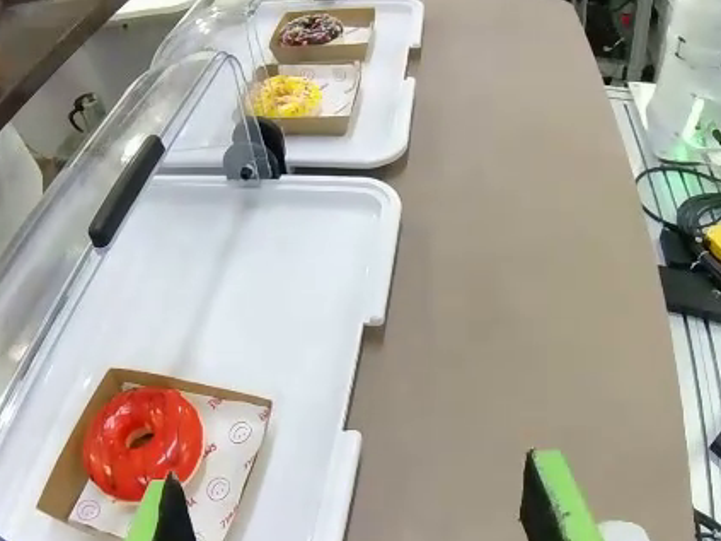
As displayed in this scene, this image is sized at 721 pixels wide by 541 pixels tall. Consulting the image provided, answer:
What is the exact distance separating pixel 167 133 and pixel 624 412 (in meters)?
0.393

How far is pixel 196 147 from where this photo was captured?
2.200 feet

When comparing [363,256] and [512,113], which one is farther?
[512,113]

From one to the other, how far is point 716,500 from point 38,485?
625 millimetres

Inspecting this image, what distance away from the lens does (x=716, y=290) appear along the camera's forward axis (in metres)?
0.688

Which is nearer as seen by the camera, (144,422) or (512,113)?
(144,422)

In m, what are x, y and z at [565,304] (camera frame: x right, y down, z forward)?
(0.179, 0.028, 0.522)

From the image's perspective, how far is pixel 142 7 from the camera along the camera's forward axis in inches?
44.98

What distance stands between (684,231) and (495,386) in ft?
1.487

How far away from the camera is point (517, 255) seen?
56.6 cm

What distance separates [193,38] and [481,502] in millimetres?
465

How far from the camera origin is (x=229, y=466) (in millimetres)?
424

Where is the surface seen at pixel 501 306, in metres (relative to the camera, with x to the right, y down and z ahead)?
(0.122, 0.030, 0.524)

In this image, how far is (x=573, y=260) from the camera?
0.557 metres

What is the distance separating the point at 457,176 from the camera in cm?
64.8

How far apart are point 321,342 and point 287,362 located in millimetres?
33

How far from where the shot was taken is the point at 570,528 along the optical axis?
0.344 feet

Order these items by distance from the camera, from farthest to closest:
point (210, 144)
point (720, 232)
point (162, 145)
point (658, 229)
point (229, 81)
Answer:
point (658, 229), point (720, 232), point (210, 144), point (229, 81), point (162, 145)

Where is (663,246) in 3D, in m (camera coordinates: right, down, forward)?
(0.400, -0.034, 0.749)

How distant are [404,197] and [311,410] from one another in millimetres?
263

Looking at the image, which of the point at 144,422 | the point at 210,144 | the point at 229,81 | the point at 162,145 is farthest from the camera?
the point at 210,144

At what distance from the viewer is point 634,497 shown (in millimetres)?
395

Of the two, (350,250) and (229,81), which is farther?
(350,250)
